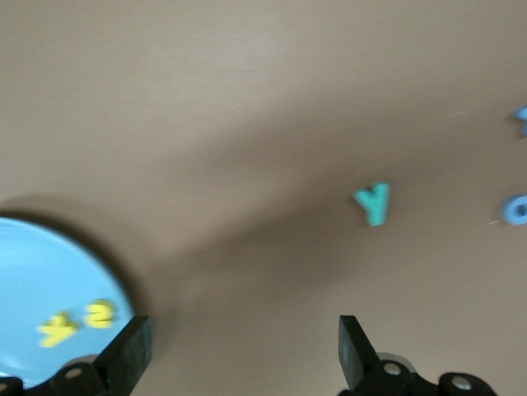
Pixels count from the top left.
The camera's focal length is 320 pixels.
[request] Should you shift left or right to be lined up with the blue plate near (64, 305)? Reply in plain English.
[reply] Easy: left.
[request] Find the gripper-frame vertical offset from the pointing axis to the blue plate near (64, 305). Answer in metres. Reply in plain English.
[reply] It's 0.037 metres down in the gripper's frame.
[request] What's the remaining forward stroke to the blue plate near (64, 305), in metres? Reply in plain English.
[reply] Approx. 0.107 metres.
